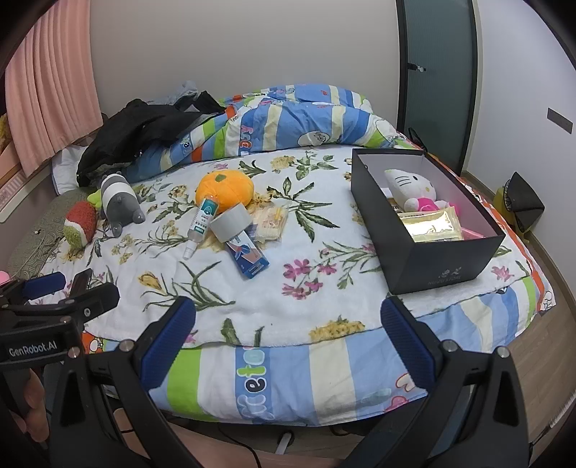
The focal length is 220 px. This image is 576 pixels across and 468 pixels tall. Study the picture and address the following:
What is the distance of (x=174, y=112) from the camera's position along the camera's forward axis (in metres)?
0.71

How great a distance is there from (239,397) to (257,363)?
0.06 meters

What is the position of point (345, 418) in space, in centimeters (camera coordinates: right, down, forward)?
(7.0, 23.0, 19.7)

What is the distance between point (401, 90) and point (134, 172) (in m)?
1.71

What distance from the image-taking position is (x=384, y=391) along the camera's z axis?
20.3 centimetres

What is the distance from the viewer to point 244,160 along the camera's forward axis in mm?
760

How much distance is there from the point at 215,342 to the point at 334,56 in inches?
60.49

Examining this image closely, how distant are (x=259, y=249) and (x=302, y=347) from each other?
0.19 metres

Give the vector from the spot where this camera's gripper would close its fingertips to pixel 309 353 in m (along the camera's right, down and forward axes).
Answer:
(0.026, 0.120, 0.130)

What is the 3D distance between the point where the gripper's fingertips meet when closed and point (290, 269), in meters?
0.24

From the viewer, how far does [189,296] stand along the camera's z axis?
33.7 centimetres

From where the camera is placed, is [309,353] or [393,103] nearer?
[309,353]

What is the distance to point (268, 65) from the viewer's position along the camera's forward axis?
105.6 cm

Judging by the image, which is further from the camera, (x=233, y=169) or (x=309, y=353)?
(x=233, y=169)

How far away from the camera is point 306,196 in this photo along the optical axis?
1.752ft

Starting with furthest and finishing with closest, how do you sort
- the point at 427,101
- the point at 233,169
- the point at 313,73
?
the point at 427,101 > the point at 313,73 > the point at 233,169

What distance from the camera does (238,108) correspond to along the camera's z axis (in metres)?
0.85

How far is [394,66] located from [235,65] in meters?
1.07

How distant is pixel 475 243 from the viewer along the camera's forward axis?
0.23 metres

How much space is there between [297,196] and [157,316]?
407 millimetres

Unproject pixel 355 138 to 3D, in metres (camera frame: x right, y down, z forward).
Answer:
(0.250, -0.362, 0.750)

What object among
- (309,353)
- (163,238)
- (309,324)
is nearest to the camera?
(309,353)

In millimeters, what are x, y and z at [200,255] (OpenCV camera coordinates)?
(-177, 42, 414)

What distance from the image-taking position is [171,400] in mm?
207

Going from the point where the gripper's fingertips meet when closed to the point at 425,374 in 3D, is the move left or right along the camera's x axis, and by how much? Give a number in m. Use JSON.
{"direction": "right", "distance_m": 0.050}

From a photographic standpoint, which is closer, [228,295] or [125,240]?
[228,295]

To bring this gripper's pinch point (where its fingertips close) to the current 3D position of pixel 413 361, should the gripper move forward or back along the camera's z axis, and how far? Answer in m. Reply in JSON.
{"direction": "back", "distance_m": 0.060}
